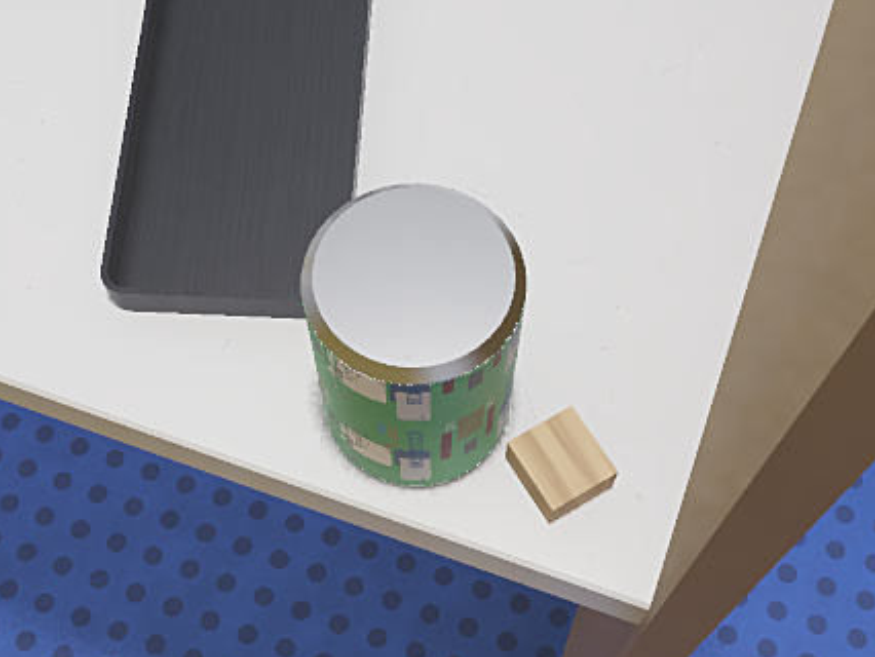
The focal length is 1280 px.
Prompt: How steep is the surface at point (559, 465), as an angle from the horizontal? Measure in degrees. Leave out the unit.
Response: 0

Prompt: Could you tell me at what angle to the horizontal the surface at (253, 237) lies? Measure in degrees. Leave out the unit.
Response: 0

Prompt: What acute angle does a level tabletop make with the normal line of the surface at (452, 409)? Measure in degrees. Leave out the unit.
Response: 0

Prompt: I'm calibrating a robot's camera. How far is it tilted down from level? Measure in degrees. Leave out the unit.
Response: 64

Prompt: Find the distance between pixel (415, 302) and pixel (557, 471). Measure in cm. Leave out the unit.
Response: 11

